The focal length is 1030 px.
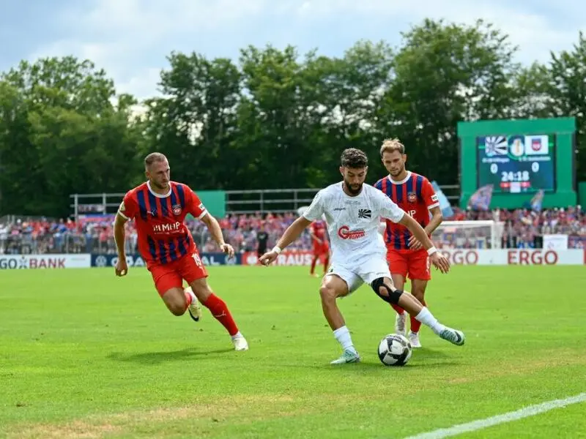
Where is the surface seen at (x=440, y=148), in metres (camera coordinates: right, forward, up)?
(10.98, 76.94, 5.26)

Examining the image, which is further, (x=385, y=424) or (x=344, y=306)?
(x=344, y=306)

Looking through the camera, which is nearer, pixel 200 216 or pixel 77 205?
pixel 200 216

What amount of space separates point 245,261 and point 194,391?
46.5 metres

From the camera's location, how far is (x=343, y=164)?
34.0 feet

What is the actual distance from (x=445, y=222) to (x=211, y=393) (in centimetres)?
4592

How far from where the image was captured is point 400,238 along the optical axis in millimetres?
12570

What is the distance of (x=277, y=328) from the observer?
15.2 meters

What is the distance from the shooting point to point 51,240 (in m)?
55.8

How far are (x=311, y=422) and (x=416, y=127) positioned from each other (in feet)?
237

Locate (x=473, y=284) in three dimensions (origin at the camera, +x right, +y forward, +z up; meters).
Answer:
(5.03, 28.78, -1.82)

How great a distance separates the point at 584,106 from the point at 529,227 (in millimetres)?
29118

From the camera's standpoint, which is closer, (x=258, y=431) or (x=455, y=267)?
(x=258, y=431)

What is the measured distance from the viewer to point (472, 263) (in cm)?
4941

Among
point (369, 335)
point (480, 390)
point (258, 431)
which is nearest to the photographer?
point (258, 431)

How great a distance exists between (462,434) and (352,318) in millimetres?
10845

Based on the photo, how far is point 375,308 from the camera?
778 inches

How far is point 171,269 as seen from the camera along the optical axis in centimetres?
1253

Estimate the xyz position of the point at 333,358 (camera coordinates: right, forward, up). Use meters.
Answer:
(0.43, 10.91, -1.47)

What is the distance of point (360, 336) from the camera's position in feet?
45.4

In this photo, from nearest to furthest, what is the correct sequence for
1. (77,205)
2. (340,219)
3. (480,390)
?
(480,390) → (340,219) → (77,205)

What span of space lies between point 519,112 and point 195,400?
73329mm

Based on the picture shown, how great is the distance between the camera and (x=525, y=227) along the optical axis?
162 ft
